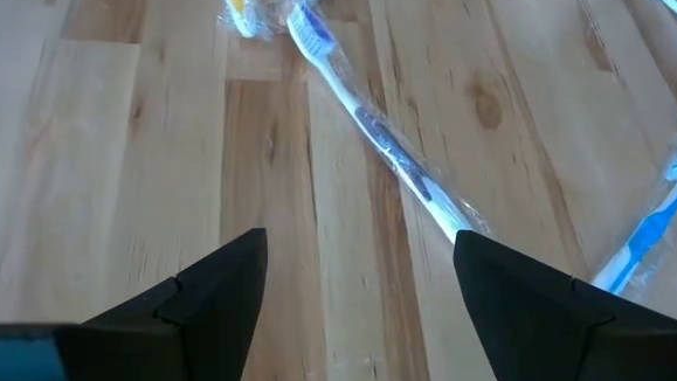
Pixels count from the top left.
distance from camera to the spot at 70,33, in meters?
0.189 m
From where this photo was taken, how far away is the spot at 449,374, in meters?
0.164 m
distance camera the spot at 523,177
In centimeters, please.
21.5 cm
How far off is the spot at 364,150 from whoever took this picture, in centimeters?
19.9 cm
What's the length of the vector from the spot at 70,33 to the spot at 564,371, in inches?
9.6 in
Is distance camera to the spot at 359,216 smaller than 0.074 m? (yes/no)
No
